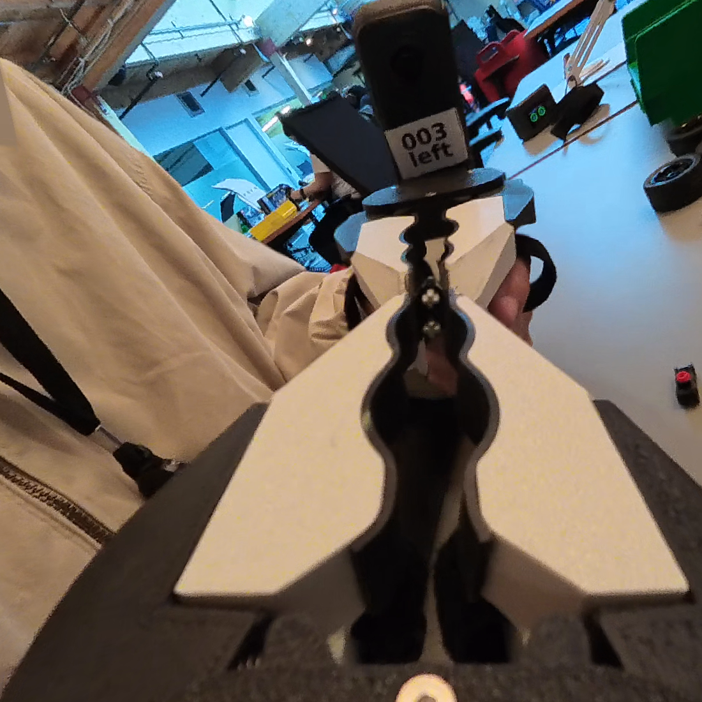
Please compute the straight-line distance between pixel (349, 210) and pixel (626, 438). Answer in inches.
Approx. 144.4 inches.

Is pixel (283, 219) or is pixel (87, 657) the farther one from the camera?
Pixel (283, 219).

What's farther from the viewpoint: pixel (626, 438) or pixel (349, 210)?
Pixel (349, 210).

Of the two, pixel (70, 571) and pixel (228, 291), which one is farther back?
Pixel (228, 291).

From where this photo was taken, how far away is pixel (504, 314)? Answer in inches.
Approx. 8.4 inches.

